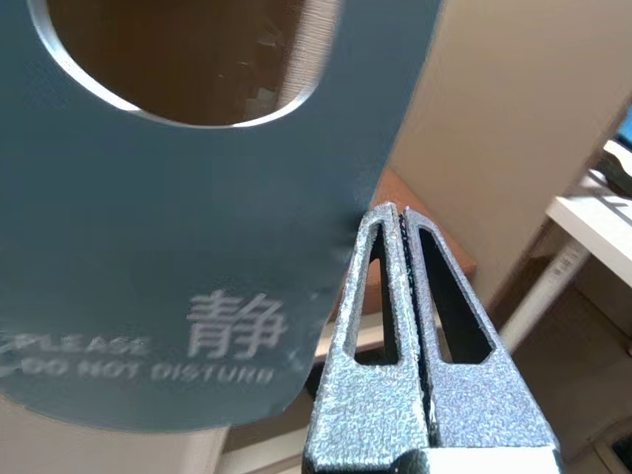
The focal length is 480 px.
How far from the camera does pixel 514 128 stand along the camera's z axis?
0.845 metres

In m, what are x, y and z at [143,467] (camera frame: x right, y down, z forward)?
(-0.108, 0.145, 0.306)

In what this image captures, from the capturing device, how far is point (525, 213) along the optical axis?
839mm

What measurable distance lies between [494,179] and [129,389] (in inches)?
33.85

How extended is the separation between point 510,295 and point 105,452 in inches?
32.29

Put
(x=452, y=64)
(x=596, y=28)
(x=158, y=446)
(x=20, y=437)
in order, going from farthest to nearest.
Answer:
(x=452, y=64) > (x=596, y=28) > (x=158, y=446) > (x=20, y=437)

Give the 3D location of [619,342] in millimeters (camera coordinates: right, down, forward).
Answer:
(1175, 408, 1751)

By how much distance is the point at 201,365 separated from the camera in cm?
14.5

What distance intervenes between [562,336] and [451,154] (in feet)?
3.545

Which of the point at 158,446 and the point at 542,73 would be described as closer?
the point at 158,446

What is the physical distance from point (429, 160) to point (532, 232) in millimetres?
298

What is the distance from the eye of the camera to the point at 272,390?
15.9 centimetres

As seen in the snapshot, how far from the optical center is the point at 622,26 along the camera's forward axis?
67.0cm

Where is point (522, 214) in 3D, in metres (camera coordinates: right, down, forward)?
(0.377, -0.041, 0.843)

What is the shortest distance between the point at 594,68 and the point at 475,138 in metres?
0.253

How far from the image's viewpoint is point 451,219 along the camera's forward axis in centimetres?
99.5

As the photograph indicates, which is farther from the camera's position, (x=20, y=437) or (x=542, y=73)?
(x=542, y=73)

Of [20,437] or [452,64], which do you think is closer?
[20,437]

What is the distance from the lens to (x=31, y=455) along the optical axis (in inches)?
10.01

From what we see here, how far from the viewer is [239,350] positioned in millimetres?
145

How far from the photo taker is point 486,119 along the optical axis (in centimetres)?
89.9

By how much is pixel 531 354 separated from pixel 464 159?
0.925 meters

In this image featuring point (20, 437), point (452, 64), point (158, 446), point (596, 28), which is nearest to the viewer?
point (20, 437)
